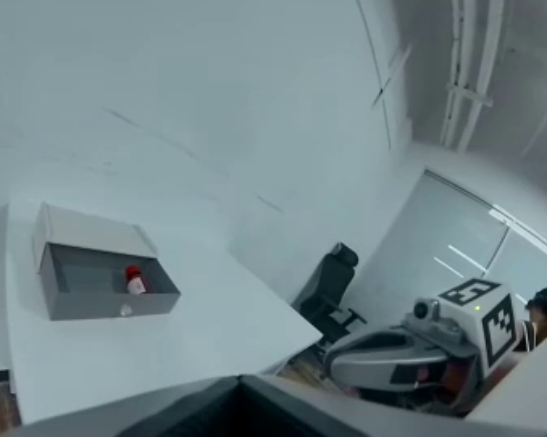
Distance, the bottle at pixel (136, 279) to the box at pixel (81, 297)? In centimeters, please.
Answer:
13.8 centimeters
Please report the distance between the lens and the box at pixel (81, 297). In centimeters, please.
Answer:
25.0 centimeters
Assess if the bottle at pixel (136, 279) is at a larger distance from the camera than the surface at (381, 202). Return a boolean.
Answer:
false
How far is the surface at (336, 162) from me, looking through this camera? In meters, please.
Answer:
1.498 meters
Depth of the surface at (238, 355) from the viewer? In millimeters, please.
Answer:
419 millimeters
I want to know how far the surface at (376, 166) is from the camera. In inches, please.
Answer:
83.0 inches
